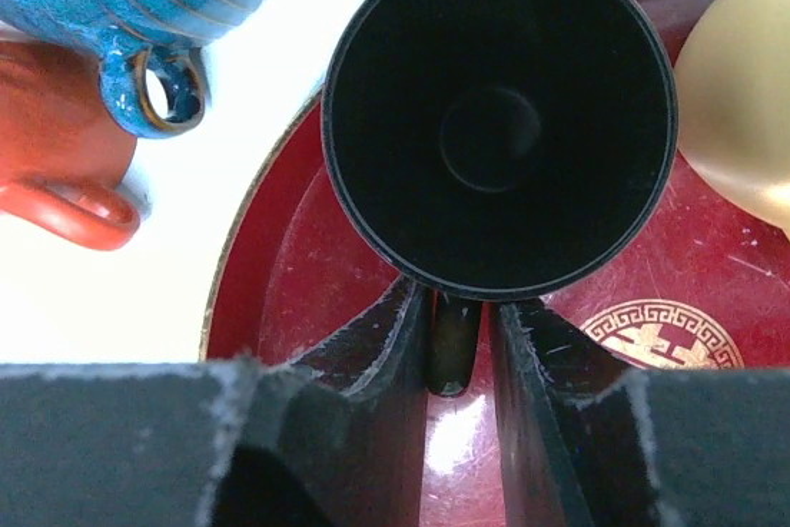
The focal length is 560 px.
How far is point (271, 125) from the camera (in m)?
0.192
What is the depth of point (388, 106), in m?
0.129
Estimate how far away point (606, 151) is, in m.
0.128
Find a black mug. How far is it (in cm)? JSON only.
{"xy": [500, 118], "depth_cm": 16.2}
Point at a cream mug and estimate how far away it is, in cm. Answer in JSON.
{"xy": [787, 103], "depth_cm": 9.7}
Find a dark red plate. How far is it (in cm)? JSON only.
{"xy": [331, 275], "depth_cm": 19.5}
